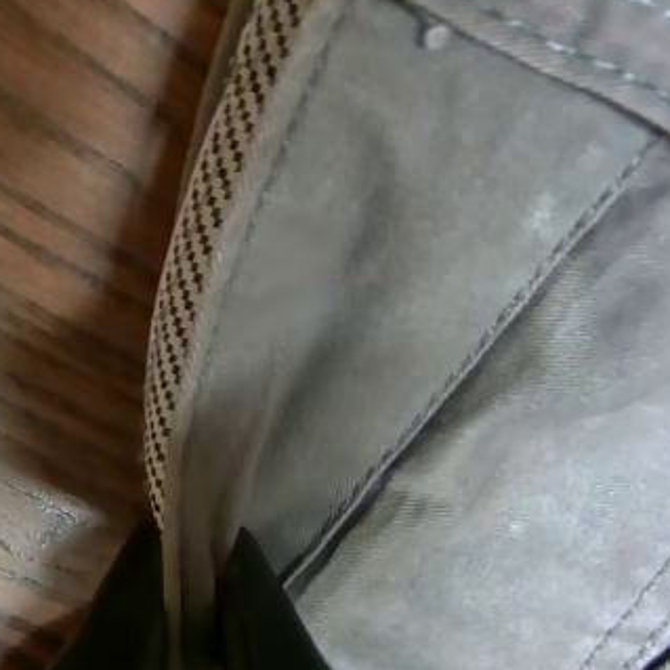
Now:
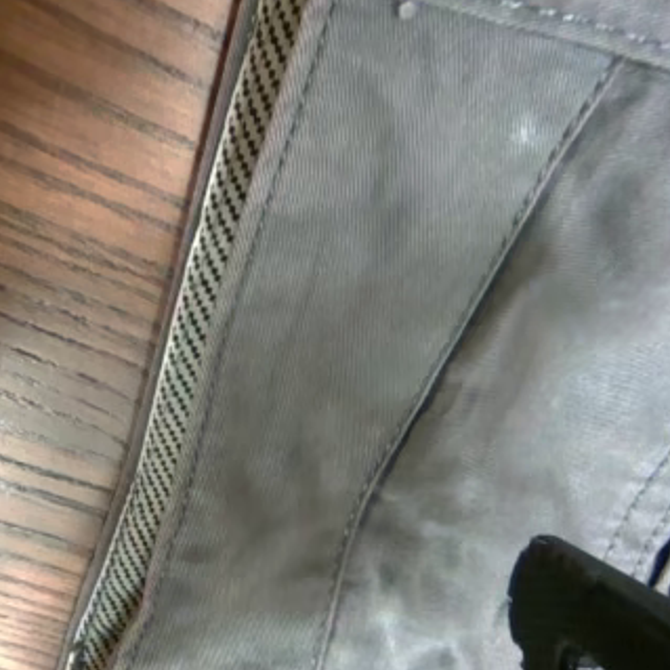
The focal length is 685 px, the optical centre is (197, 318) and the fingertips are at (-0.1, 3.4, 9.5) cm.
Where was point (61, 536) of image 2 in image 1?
out of view
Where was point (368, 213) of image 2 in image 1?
[336, 289]
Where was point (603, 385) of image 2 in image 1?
[573, 517]
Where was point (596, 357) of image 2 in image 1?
[568, 481]
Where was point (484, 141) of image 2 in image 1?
[494, 223]
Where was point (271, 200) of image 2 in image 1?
[237, 270]
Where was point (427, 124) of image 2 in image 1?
[434, 193]
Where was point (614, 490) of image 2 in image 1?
[569, 643]
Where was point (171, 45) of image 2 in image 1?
[127, 54]
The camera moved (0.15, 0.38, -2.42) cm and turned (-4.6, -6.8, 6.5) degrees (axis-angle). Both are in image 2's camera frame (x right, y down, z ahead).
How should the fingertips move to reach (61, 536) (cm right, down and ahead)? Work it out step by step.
Match in image 1: out of view, so can't triangulate
Depth by eye ≈ 13.7 cm
Right of the camera = (x - centre x) × depth / focal length = (61 - 197) × 13.7 / 685 = -2.7 cm
Down from the camera = (y - centre y) × depth / focal length = (536 - 318) × 13.7 / 685 = 4.4 cm
Offset = (right, down, depth) - fingertips = (-2.7, 4.4, 13.7) - (-0.1, 3.4, 9.5) = (-2.6, 1.0, 4.2) cm
Between the fingers? no
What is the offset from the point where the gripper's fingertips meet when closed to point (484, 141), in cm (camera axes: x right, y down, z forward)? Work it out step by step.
Match in image 1: (494, 223)
Lens distortion: small
With the camera's turn undone = (494, 223) rotated by (4.6, 6.8, -6.5) degrees = (585, 118)
Parallax in x = 585 - 484 = 101 px
Pixels from centre = 585 - 197 = 388 px
Depth = (focal length × move right - pixels from centre × move ahead) / parallax = (685 × 0.15 - 388 × (-2.42)) / 101 = (102.75 - (-938.96)) / 101 = 1041.71 / 101 = 10.3 cm
Right of the camera = (x - centre x) × depth / focal length = (484 - 197) × 10.3 / 685 = 4.3 cm
Down from the camera = (y - centre y) × depth / focal length = (141 - 318) × 10.3 / 685 = -2.7 cm
Offset = (right, down, depth) - fingertips = (4.3, -2.7, 10.3) - (-0.1, 3.4, 9.5) = (4.4, -6.1, 0.8) cm
Between the fingers? no
